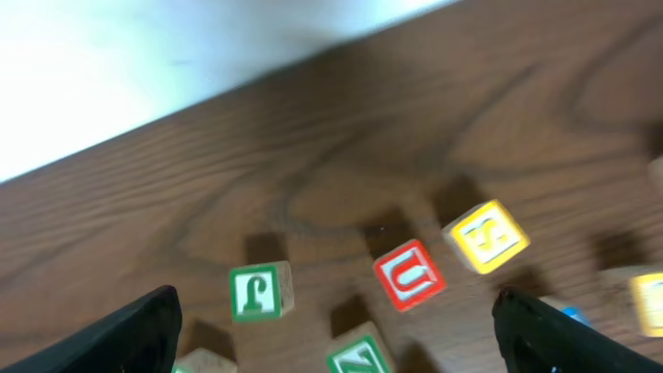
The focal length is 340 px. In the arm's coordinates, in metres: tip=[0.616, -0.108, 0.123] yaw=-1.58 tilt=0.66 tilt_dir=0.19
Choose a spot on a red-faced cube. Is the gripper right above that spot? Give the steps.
Red-faced cube: pixel (412, 281)
Going straight down, the gripper lands at: (361, 275)
Gap right in the picture ≈ 0.031 m
Gap up in the picture ≈ -0.001 m
Picture right, in the arm's axes = (cos(yaw), sin(yaw)) = (cos(-1.58), sin(-1.58)) = (-0.009, -1.000)
Picture up, in the arm's axes = (-sin(yaw), cos(yaw)) = (1.000, -0.009)
Move = gap right · picture right + gap up · picture up = 0.031 · (-0.009, -1.000) + (-0.001) · (1.000, -0.009) = (-0.001, -0.031) m
New position = tip + move = (0.616, -0.108) + (-0.001, -0.031) = (0.615, -0.139) m
Length of the move = √((-0.001)² + (-0.031)²) = 0.031 m
Lined up (within 0.02 m)? 0.031 ≥ 0.02, so no
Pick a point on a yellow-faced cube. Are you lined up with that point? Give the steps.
Yellow-faced cube: pixel (647, 283)
Going straight down, the gripper lands at: (361, 275)
Gap right in the picture ≈ 0.147 m
Gap up in the picture ≈ 0.001 m
Picture right, in the arm's axes = (cos(yaw), sin(yaw)) = (cos(-1.58), sin(-1.58)) = (-0.009, -1.000)
Picture up, in the arm's axes = (-sin(yaw), cos(yaw)) = (1.000, -0.009)
Move = gap right · picture right + gap up · picture up = 0.147 · (-0.009, -1.000) + 0.001 · (1.000, -0.009) = (0.000, -0.147) m
New position = tip + move = (0.616, -0.108) + (0.000, -0.147) = (0.616, -0.255) m
Length of the move = √(0.000² + (-0.147)²) = 0.147 m
Lined up (within 0.02 m)? 0.147 ≥ 0.02, so no
